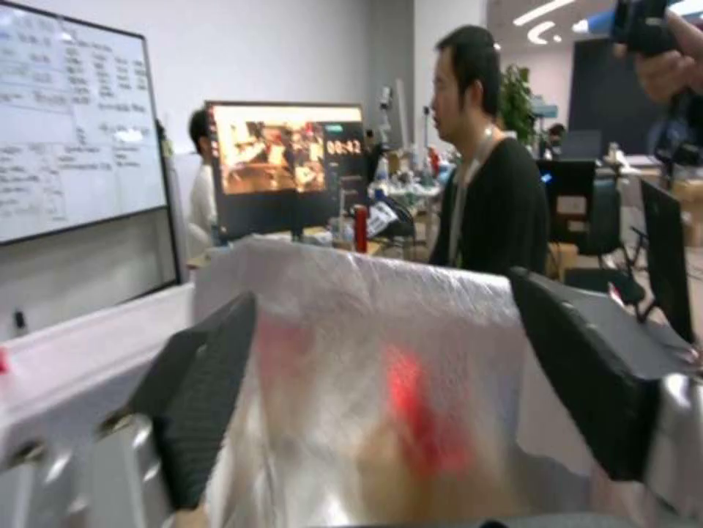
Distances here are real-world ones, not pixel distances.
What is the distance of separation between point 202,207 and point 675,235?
84.73 inches

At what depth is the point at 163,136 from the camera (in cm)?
262.6

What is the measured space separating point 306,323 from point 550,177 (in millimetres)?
1341

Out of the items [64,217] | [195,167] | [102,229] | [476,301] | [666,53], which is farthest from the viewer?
[195,167]

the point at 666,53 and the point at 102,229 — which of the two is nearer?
the point at 666,53

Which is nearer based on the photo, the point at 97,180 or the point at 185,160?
the point at 97,180

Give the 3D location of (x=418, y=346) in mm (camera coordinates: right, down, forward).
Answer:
(49, 42, 255)

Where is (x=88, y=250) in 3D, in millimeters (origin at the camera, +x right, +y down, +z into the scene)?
(-1756, -89, 2374)

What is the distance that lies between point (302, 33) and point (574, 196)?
12.526 ft

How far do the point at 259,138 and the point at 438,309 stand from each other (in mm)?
1189

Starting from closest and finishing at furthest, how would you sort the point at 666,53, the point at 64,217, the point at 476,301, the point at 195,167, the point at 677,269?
the point at 476,301, the point at 666,53, the point at 677,269, the point at 64,217, the point at 195,167

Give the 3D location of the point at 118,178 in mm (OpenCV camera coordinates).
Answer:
(-1527, -442, 2327)

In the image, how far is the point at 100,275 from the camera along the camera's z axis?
246.0cm

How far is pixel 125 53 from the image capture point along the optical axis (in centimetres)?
231.1

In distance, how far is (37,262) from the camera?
2106 millimetres

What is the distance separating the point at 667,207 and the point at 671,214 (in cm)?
2.8

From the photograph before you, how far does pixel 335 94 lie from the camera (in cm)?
505.2

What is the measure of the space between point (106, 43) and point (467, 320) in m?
2.748

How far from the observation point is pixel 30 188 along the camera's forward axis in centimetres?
188.1

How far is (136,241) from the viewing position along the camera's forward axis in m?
2.696

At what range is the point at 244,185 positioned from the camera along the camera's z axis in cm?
129.8

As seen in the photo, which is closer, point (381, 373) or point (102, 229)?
point (381, 373)

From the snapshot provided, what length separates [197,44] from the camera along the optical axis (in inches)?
114.85
